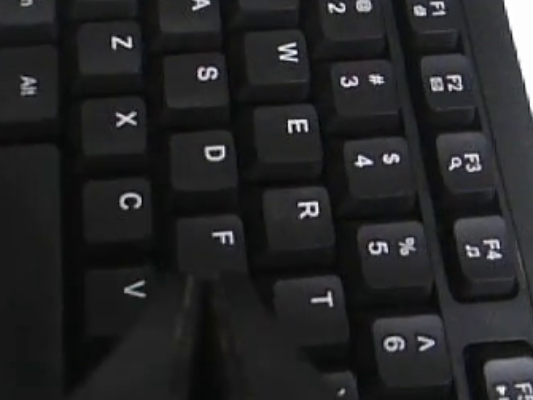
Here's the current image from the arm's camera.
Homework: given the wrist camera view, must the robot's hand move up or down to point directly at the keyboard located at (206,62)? Up.
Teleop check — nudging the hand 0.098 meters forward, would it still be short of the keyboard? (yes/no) No.
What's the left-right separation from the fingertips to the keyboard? Right 0.002 meters.
